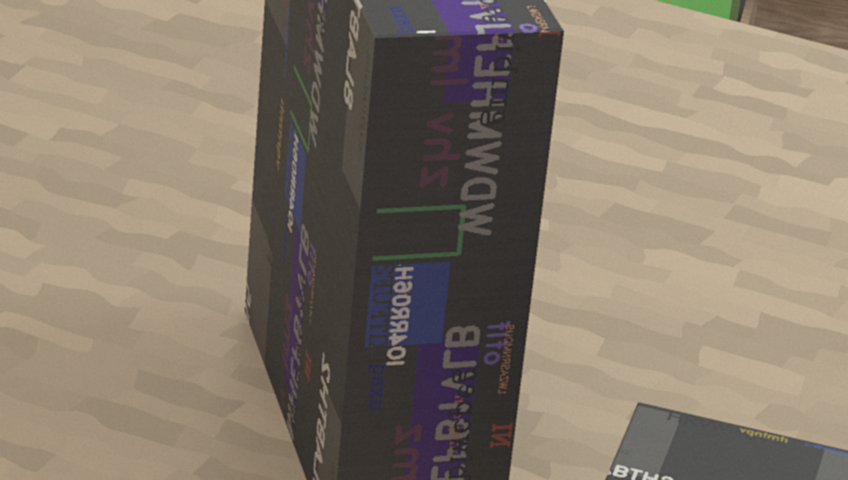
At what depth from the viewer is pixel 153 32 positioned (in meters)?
1.366

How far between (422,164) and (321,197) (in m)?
0.068

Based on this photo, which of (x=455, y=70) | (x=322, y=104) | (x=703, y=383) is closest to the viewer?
(x=455, y=70)

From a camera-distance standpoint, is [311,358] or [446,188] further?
[311,358]

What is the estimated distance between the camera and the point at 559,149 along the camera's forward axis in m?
1.301

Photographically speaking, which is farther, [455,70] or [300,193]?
[300,193]

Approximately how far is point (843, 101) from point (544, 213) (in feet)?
0.629

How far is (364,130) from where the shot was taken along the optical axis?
3.120ft

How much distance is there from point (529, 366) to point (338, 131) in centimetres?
19.4

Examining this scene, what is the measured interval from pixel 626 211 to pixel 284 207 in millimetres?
228

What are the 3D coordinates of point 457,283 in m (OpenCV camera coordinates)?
(0.011, 0.015, 0.988)

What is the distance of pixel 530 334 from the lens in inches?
45.92

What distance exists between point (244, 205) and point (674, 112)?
0.730 feet

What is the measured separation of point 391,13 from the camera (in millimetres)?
945

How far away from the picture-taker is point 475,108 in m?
0.954

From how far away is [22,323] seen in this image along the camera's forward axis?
114.1 centimetres

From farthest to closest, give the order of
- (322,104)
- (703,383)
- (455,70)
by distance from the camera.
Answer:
1. (703,383)
2. (322,104)
3. (455,70)

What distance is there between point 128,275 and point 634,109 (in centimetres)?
27.9

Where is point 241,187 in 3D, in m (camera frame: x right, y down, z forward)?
(-0.078, -0.022, 1.248)

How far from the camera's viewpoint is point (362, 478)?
3.347 feet

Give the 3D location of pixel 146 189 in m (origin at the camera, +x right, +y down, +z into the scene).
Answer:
(-0.117, -0.021, 1.239)

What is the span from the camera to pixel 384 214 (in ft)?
3.169

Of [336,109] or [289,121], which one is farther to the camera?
[289,121]
